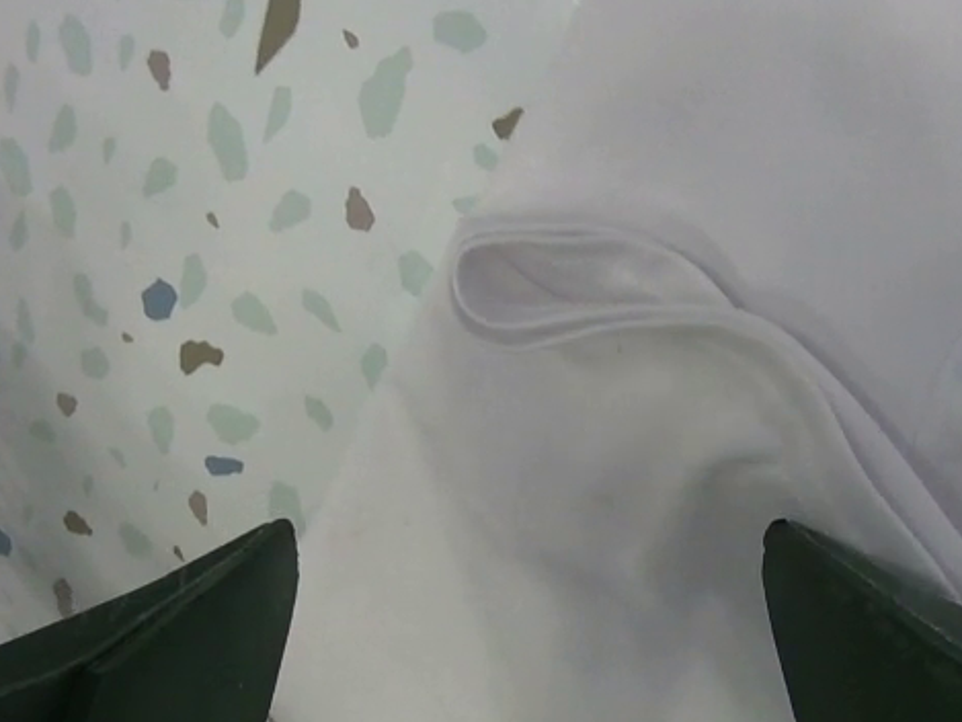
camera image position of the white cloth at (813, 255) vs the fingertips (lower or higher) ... Higher.
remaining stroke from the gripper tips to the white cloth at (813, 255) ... 4.2 cm.
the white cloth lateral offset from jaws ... Right by 5.3 cm.
